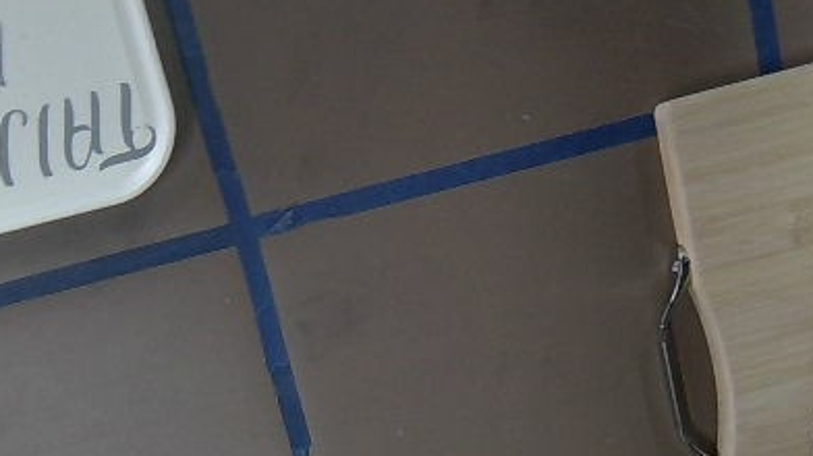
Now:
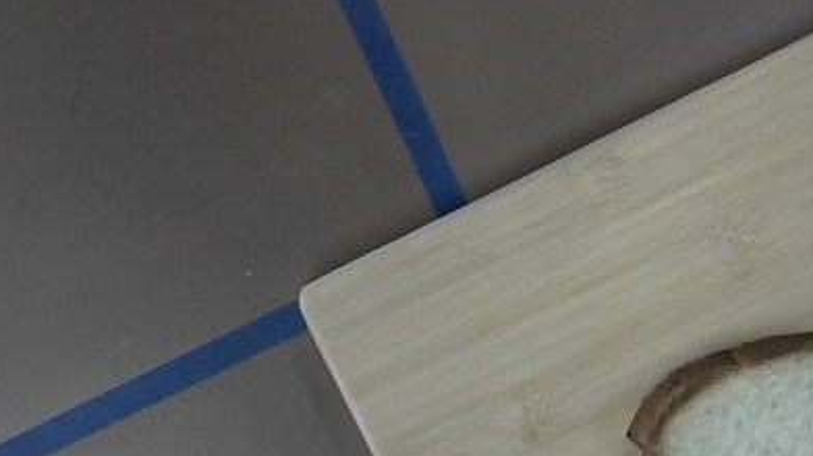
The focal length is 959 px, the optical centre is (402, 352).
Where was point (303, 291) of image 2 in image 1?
[660, 106]
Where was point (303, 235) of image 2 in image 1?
[669, 66]
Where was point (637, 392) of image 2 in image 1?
out of view
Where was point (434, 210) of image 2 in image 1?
[759, 69]
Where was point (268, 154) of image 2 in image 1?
[660, 4]
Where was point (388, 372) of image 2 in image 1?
[712, 170]
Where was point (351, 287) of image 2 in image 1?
[702, 104]
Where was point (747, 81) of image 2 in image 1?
out of view
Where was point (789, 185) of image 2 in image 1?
out of view
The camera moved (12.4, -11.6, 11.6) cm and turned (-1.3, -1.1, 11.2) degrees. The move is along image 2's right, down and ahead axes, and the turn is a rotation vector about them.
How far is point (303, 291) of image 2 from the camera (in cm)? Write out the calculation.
In image 1: (660, 106)
Lens distortion: small
Corrected for the turn = (660, 106) rotated by (1.3, 1.1, -11.2) degrees = (626, 34)
Parallax in x = 626 − 303 = 323 px
Pixels from centre = 626 − 402 = 224 px
Depth = (focal length × move right − pixels from centre × move ahead) / parallax = (959 × 12.4 − 224 × 11.6) / 323 = (11891.6 − 2598.4) / 323 = 9293.2 / 323 = 28.8 cm
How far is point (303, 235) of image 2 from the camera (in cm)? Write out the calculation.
In image 1: (669, 66)
Lens distortion: small
Corrected for the turn = (669, 66) rotated by (1.3, 1.1, -11.2) degrees = (627, -8)
Parallax in x = 627 − 303 = 324 px
Pixels from centre = 627 − 402 = 225 px
Depth = (focal length × move right − pixels from centre × move ahead) / parallax = (959 × 12.4 − 225 × 11.6) / 324 = (11891.6 − 2610) / 324 = 9281.6 / 324 = 28.6 cm
